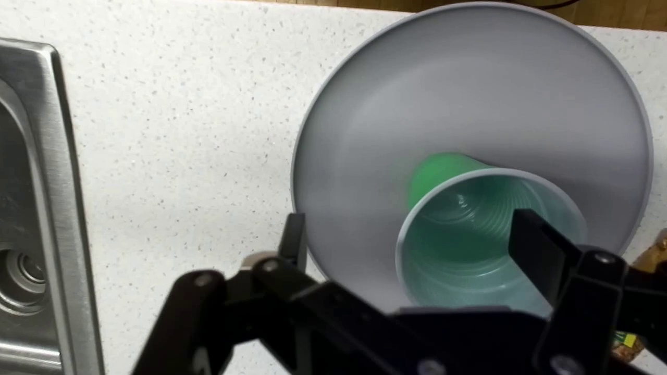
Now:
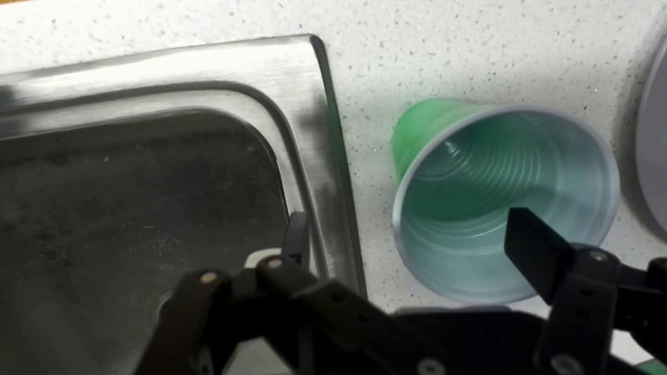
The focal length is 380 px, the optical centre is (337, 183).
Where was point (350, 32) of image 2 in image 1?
[80, 50]
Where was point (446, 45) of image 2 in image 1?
[153, 78]
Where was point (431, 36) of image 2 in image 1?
[141, 68]
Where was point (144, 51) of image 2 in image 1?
out of view
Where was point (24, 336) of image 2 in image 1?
out of view
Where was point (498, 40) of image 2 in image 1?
[194, 84]
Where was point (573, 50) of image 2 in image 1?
[253, 106]
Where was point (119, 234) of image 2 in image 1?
out of view
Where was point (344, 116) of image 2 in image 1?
[75, 115]
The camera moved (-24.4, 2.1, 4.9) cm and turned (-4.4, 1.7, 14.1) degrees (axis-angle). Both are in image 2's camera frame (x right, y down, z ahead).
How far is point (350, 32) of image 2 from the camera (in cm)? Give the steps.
Same point in image 1: (80, 50)
Lens distortion: small
With the camera's turn undone = (80, 50) rotated by (4.4, -1.7, -14.1) degrees = (27, 85)
Disparity in x = 27 - 350 = -323 px
Pixels from centre = 27 - 337 = -310 px
Depth = (focal length * move right - pixels from centre * move ahead) / disparity = (380 * (-24.4) - (-310) * 4.9) / (-323) = (-9272 - (-1519)) / (-323) = -7753 / (-323) = 24.0 cm
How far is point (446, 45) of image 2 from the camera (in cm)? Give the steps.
Same point in image 1: (153, 78)
Lens distortion: small
With the camera's turn undone = (153, 78) rotated by (4.4, -1.7, -14.1) degrees = (111, 96)
Disparity in x = 111 - 446 = -335 px
Pixels from centre = 111 - 337 = -226 px
Depth = (focal length * move right - pixels from centre * move ahead) / disparity = (380 * (-24.4) - (-226) * 4.9) / (-335) = (-9272 - (-1107.4)) / (-335) = -8164.6 / (-335) = 24.4 cm
